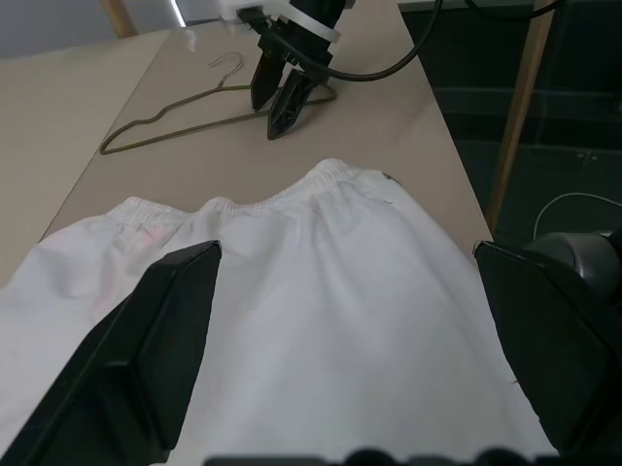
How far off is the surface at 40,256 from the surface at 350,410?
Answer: roughly 28.5 centimetres
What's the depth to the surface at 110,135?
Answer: roughly 45.2 centimetres
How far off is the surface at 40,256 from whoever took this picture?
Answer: roughly 31.8 centimetres
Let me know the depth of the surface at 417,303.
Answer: roughly 22.8 centimetres
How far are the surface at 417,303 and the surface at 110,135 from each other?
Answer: roughly 40.7 centimetres
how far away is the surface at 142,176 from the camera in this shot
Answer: roughly 38.4 centimetres
